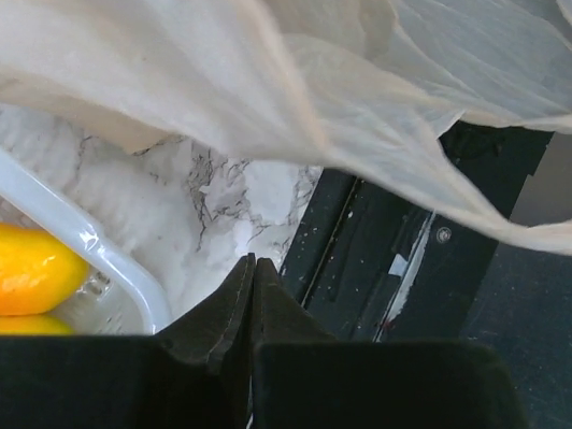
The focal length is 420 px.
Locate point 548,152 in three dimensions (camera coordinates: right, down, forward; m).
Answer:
(0.206, -0.049, 0.334)

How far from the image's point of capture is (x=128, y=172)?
0.285 m

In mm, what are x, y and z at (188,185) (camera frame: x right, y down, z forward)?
(-68, -20, 293)

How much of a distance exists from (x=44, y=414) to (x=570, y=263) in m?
0.406

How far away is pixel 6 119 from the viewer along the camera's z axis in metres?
0.269

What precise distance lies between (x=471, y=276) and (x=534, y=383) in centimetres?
11.4

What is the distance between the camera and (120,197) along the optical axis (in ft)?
0.940

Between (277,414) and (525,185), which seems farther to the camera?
(525,185)

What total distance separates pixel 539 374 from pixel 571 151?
0.609 feet

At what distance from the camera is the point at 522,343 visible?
13.71 inches

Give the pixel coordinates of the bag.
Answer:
(357,59)

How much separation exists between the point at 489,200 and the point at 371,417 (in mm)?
334

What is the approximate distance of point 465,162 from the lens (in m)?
0.321

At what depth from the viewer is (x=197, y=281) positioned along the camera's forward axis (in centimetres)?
30.0

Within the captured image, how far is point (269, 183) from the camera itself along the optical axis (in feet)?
0.989

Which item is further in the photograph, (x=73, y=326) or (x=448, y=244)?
(x=448, y=244)

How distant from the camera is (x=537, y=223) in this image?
33.9 cm

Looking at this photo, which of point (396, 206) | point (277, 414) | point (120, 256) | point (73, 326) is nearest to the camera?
point (277, 414)
